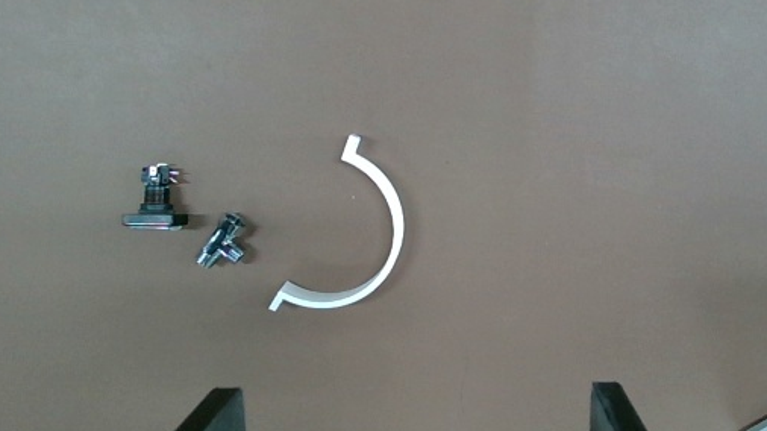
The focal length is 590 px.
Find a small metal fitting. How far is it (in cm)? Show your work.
Position in the image: (155, 216)
Edge pixels: (155, 164), (155, 228)
Size in pixels = 228 - 164 = 64 px
Real size ≈ 6.3 cm
Depth = focal length · real size / size in pixels = 590 · 6.3 / 64 = 58.1 cm
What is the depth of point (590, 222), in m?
0.591
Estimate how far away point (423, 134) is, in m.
0.581
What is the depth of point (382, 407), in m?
0.620
